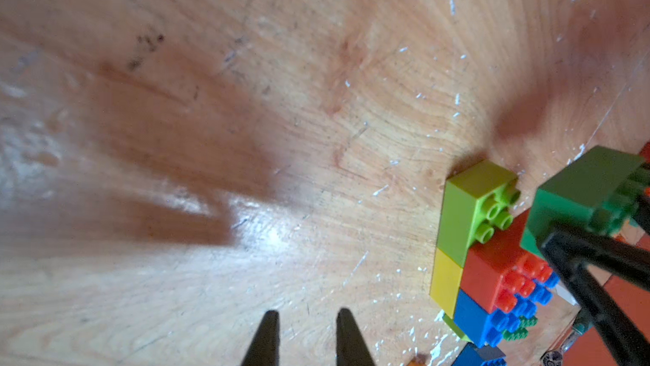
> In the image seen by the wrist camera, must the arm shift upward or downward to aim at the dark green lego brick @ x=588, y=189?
up
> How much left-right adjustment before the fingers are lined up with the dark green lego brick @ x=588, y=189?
right 0.128 metres
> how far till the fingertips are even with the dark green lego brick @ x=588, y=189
0.049 metres
